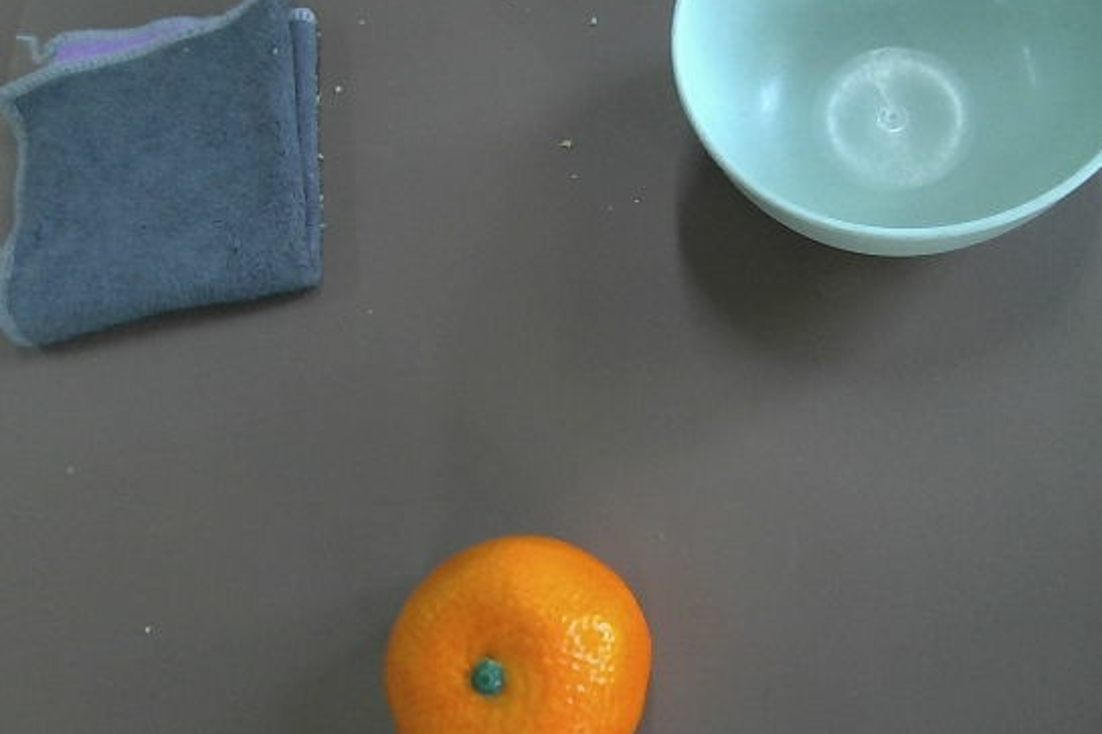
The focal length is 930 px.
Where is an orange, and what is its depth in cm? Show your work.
Location: (518, 652)
Opposite edges: (387, 671), (648, 671)
Apparent span = 648 − 387 = 261 px
True span ≈ 6.9 cm
Distance = focal length × true span ÷ apparent span = 930 × 6.9 ÷ 261 = 24.6 cm
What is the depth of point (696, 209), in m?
0.323
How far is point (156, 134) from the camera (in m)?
0.361
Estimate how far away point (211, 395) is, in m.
0.336
